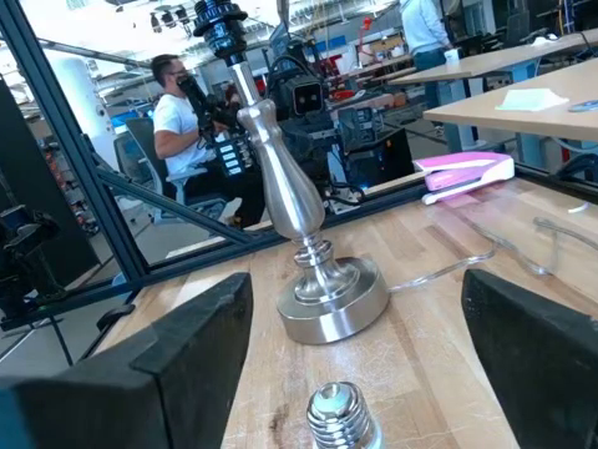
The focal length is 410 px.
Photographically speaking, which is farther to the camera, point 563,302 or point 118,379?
point 563,302

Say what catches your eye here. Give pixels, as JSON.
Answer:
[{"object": "loose wire", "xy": [530, 265]}]

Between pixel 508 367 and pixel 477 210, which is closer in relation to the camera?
pixel 508 367

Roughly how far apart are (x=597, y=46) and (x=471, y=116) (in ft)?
4.710

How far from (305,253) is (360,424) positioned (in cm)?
29.1

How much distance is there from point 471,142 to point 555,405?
11.778 ft

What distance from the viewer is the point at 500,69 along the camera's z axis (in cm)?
200.6

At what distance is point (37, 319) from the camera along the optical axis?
2.643 feet

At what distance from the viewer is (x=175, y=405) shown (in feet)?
0.214

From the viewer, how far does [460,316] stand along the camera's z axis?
0.390 m

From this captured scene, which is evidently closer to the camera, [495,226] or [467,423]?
[467,423]

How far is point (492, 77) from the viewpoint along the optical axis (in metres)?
2.098

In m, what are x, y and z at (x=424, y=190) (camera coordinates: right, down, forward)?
(0.233, -0.063, 0.740)

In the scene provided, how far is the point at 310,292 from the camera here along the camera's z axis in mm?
451

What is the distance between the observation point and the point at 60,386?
0.139ft

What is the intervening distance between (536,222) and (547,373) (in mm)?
510

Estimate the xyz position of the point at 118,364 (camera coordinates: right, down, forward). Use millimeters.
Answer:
(-27, 21, 63)

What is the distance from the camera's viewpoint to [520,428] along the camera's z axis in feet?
0.269
